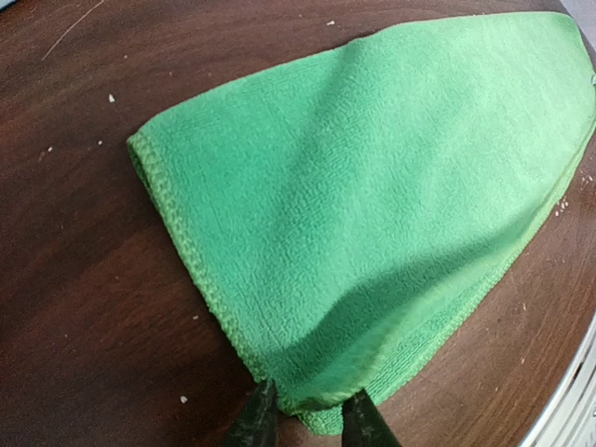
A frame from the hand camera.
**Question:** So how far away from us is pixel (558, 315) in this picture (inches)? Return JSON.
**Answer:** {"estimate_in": 6.6}

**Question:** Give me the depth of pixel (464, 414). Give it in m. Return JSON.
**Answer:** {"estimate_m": 0.131}

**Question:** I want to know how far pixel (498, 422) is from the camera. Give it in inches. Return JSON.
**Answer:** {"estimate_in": 5.4}

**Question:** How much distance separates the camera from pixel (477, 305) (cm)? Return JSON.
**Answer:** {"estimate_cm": 14.4}

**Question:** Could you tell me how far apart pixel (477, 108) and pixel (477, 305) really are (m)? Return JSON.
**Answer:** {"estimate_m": 0.120}

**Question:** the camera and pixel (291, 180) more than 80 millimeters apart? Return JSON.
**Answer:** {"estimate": true}

